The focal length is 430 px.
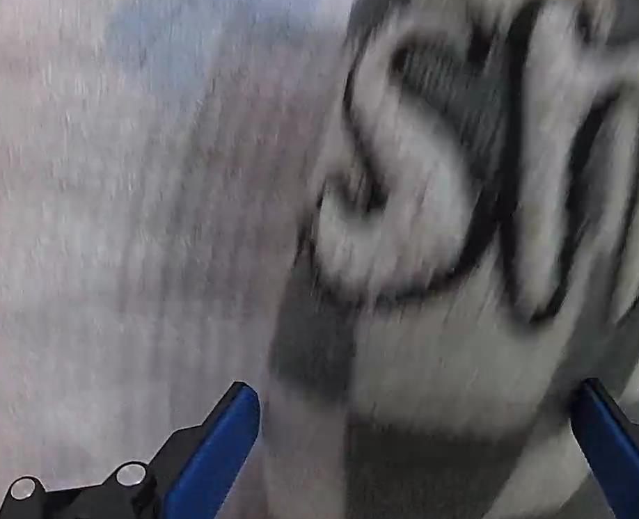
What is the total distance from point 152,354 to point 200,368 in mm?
15

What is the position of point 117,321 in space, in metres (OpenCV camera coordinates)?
(-0.058, 0.016, 0.110)

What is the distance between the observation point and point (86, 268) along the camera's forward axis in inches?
4.25

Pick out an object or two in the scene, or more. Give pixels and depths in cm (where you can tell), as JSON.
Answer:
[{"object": "checkered sweater", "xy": [525, 213]}, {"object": "white bed cover", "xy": [65, 240], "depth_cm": 10.6}]

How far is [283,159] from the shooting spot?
0.408ft

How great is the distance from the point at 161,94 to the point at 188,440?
9.3 cm

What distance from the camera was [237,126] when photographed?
12.0 cm

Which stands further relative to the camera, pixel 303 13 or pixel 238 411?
pixel 303 13

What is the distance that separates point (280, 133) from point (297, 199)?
0.021 meters

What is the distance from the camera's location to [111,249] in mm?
110

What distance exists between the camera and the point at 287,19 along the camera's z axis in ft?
0.408

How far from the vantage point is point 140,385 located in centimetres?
11.1

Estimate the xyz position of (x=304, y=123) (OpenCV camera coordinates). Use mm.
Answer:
(-6, -41, 126)

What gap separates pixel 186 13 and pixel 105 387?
113mm

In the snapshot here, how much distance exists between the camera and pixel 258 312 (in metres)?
0.122

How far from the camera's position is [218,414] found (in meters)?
0.097
